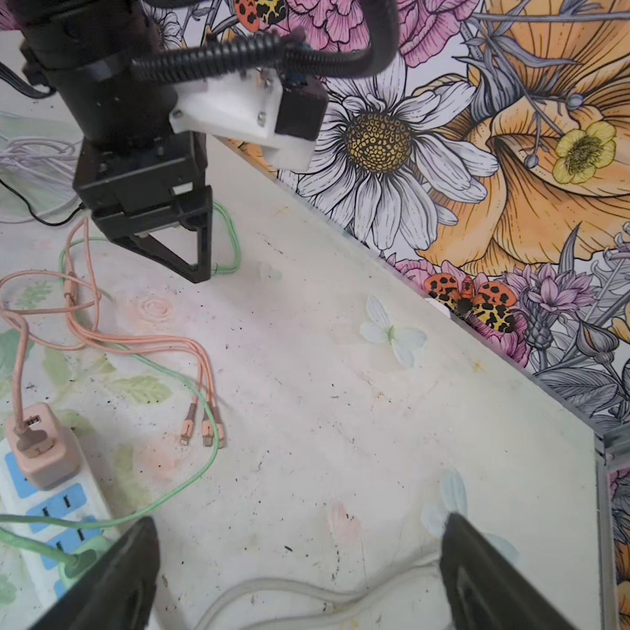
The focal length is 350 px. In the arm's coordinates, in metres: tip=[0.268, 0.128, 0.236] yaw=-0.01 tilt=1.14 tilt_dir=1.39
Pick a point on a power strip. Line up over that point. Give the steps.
Power strip: pixel (74, 502)
Where the gripper would land: (196, 590)
Offset right in the picture ≈ -0.095 m
Offset up in the picture ≈ 0.046 m
Picture right, in the arm's axes = (cos(yaw), sin(yaw)) = (cos(-0.01), sin(-0.01)) = (1.000, -0.010)
Picture up, in the arm's axes = (-sin(yaw), cos(yaw)) = (0.010, 1.000)
Move = offset right × picture right + offset up × picture up = -0.095 × (1.000, -0.010) + 0.046 × (0.010, 1.000) = (-0.095, 0.047) m
Goal = tip + move = (0.268, 0.128) + (-0.095, 0.047) = (0.173, 0.175) m
Distance to move = √((-0.095)² + 0.047²) = 0.106 m
Lined up to begin with (within 0.02 m)? 0.106 ≥ 0.02, so no
